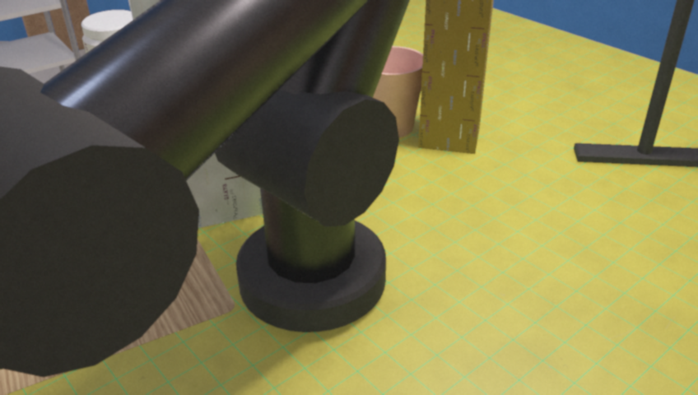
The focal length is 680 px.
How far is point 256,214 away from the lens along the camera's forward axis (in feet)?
2.44

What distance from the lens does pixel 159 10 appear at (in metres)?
0.36

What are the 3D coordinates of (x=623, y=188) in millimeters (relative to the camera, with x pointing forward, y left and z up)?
(780, -316, 11)

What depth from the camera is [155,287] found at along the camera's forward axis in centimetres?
31.7

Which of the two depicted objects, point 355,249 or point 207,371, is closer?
point 207,371

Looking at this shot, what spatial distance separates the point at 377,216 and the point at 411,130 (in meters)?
0.19

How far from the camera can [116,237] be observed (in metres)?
0.29

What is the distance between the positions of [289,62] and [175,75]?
8.4 centimetres

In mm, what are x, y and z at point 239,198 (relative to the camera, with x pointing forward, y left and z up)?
(726, 118, -1)

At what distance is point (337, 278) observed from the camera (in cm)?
60.9

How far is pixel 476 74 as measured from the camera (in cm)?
78.5

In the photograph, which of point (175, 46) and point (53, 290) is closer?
point (53, 290)

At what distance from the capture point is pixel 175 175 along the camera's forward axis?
29.9 cm

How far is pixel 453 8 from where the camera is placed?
748mm

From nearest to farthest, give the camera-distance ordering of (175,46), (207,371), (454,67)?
1. (175,46)
2. (207,371)
3. (454,67)

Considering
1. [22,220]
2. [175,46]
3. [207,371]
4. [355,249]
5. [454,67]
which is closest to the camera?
[22,220]

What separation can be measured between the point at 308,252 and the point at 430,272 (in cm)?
14.3

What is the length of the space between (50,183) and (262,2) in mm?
174

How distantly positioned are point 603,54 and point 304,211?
76.0 centimetres

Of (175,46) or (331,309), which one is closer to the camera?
(175,46)

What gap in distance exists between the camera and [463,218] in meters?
0.74

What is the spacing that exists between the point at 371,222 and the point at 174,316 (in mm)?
231

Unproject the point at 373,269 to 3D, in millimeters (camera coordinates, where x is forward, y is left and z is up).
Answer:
(618, -22, -66)
